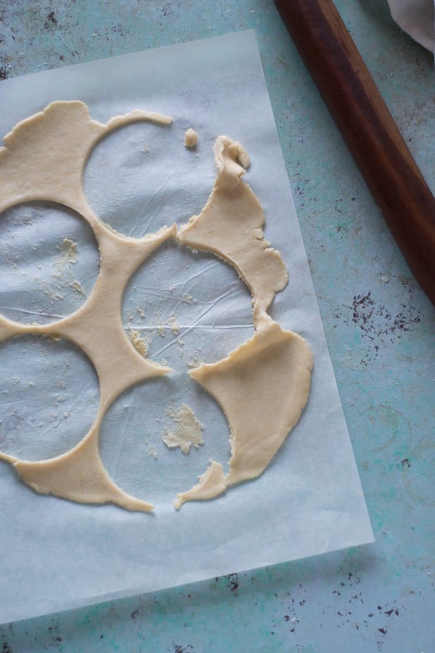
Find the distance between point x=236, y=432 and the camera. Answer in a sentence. The camera is 72.9 centimeters from point x=236, y=432.
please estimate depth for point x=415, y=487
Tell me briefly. Approximately 73.3 centimeters.
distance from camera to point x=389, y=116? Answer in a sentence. The depth is 73.9 centimeters.
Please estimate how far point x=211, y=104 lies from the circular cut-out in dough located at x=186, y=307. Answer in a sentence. My estimate is 15.9 centimeters.
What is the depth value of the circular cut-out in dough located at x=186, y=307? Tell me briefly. About 74.6 centimeters.
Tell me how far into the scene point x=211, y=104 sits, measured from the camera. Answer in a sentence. Point x=211, y=104 sits about 75.8 centimeters away.
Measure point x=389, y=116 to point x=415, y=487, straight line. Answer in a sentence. I get 28.0 centimeters.
